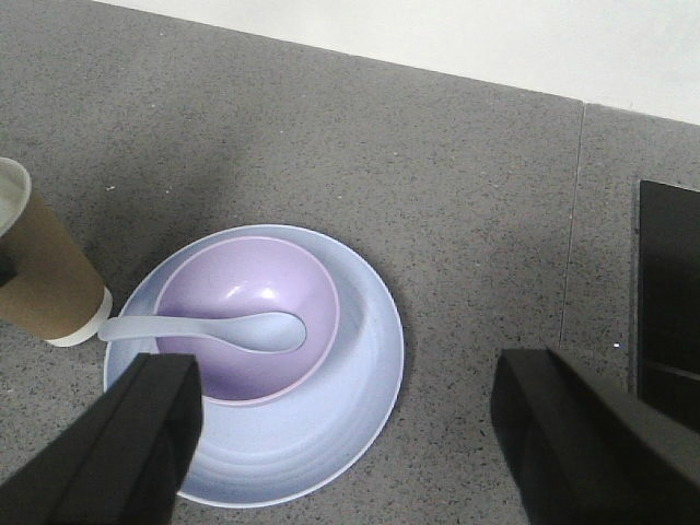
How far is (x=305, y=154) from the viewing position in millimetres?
553

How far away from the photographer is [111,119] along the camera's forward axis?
0.580 m

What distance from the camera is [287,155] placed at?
552mm

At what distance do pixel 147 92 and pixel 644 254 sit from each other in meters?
0.529

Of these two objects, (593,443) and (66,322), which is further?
(66,322)

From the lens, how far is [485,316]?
451 millimetres

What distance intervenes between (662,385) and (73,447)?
44.2 cm

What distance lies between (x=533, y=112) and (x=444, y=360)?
31.2cm

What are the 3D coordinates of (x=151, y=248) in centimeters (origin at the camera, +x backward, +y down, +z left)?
(-48.7, 0.4, 17.8)

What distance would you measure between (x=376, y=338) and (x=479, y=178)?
0.210m

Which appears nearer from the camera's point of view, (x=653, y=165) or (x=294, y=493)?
(x=294, y=493)

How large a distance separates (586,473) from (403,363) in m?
0.319

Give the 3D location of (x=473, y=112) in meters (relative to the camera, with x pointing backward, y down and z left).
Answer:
(-0.591, -0.144, -0.133)

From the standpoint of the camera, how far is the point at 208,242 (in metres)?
0.454

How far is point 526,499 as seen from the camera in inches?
3.86

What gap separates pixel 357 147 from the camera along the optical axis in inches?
22.05

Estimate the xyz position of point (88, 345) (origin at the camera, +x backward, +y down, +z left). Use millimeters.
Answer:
(-433, 80, 208)

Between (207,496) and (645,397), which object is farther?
(645,397)

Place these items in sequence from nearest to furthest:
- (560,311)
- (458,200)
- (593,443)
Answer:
(593,443) → (560,311) → (458,200)

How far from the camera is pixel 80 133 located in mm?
567

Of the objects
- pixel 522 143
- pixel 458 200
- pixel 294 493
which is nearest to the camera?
pixel 294 493

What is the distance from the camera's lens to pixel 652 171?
0.547m

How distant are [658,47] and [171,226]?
1.630ft
